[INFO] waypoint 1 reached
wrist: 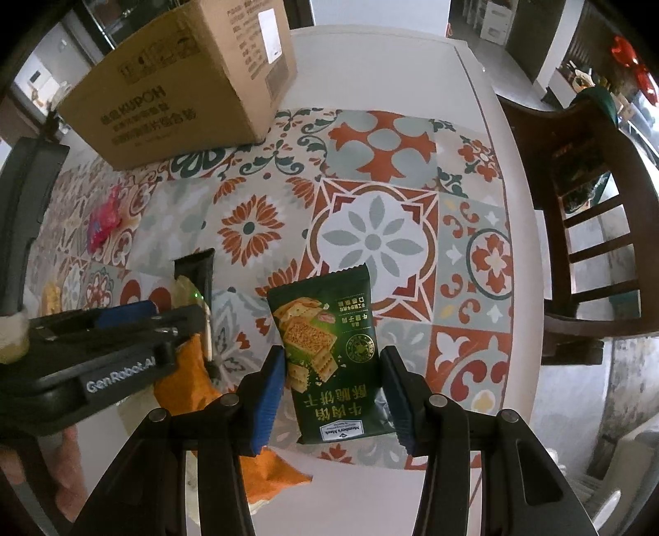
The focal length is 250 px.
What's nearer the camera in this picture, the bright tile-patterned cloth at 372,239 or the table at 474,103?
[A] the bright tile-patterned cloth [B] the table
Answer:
A
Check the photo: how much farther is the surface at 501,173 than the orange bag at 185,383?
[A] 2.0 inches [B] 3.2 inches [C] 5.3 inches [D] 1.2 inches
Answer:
A
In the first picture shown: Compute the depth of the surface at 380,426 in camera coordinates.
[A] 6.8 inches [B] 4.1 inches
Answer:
B
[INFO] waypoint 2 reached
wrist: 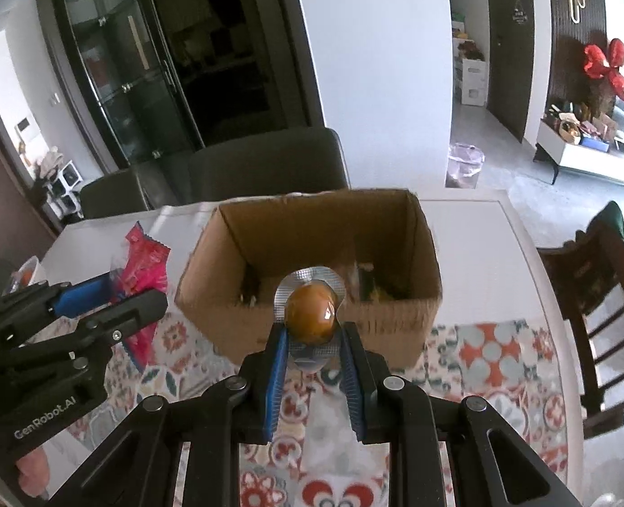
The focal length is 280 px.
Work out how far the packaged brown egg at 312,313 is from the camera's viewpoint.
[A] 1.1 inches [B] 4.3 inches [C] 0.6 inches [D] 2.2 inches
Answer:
B
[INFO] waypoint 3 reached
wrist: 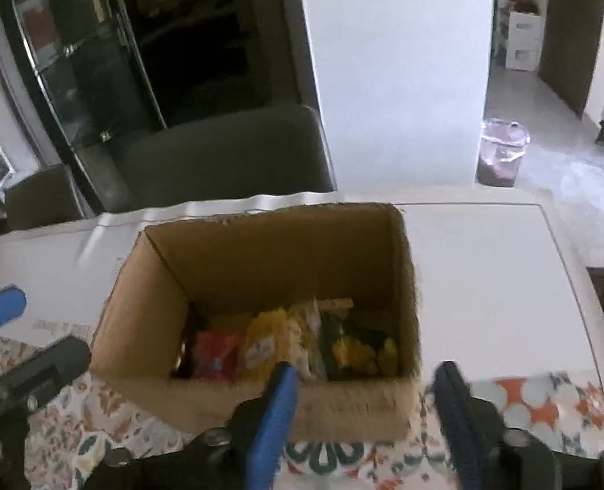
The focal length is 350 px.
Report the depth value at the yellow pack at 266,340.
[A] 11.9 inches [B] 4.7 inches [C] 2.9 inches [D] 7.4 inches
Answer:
A
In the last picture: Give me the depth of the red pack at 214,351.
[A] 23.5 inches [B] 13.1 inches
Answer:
B
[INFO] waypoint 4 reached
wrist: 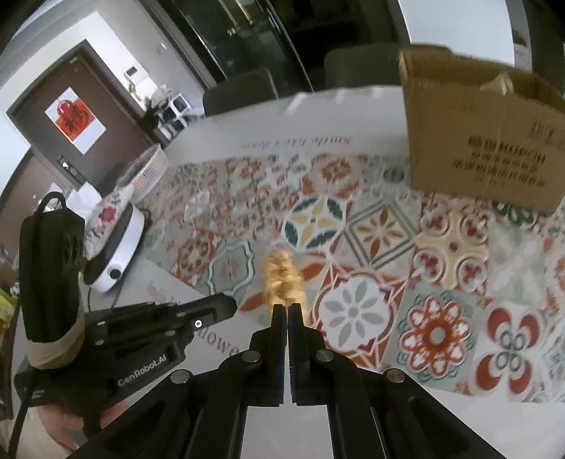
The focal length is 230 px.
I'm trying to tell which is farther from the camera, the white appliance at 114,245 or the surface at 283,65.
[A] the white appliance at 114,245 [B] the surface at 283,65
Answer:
B
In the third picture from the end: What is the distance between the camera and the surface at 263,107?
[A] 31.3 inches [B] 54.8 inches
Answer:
B
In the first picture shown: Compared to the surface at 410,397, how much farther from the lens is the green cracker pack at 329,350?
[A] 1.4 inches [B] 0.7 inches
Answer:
A
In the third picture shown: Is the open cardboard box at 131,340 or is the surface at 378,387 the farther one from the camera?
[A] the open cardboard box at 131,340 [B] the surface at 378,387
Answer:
A
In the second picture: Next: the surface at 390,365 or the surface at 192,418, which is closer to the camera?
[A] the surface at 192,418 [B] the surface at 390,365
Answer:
A
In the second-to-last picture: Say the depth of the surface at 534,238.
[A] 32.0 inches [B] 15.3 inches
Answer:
B
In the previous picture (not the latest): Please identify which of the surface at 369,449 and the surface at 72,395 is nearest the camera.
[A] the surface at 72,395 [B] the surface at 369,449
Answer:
B
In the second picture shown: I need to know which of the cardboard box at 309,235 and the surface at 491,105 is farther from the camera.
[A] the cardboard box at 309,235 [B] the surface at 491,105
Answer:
B
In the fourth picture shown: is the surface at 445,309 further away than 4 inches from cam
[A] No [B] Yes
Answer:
B
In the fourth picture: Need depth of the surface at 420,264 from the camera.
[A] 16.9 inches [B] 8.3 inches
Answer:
B
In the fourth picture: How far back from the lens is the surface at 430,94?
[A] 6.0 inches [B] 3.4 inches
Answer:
A
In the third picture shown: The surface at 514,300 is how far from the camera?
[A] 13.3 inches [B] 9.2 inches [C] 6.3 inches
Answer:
A
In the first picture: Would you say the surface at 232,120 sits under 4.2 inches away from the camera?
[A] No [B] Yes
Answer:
A
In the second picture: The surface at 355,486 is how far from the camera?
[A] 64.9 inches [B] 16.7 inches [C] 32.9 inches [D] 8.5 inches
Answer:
D
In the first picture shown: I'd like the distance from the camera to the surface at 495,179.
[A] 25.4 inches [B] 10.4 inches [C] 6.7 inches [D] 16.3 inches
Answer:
C
